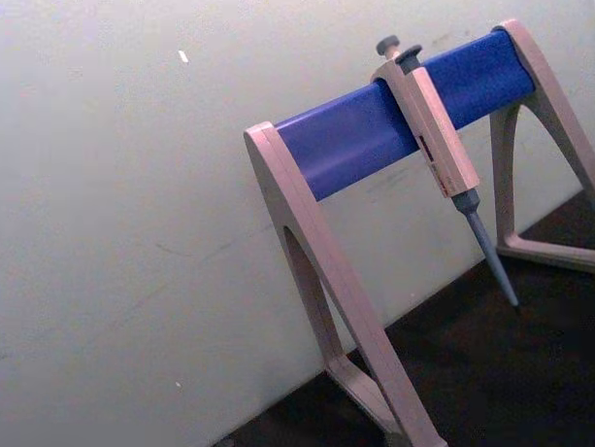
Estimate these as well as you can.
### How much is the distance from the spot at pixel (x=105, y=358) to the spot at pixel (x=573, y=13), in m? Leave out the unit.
0.753

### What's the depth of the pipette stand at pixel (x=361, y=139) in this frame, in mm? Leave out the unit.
295

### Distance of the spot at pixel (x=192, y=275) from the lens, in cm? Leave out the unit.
41.3

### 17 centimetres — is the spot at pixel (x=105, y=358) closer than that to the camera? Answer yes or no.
no

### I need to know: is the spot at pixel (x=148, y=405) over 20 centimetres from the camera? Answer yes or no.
yes

